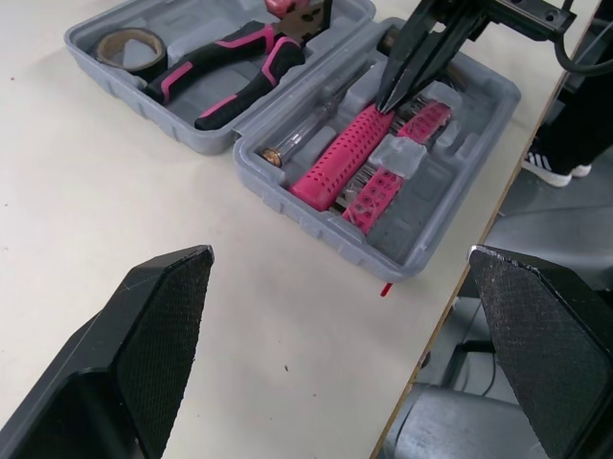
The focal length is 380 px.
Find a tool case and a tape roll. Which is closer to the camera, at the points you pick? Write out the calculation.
Tool case: at (397, 249), depth ≈ 21.0 cm
Tape roll: at (109, 47), depth ≈ 23.2 cm
Comparison: 21.0 < 23.2
Closer to the camera: tool case
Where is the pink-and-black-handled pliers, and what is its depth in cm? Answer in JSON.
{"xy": [282, 38], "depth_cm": 25.5}
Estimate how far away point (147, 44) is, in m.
0.240
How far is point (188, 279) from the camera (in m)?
0.083
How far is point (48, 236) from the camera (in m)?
0.178
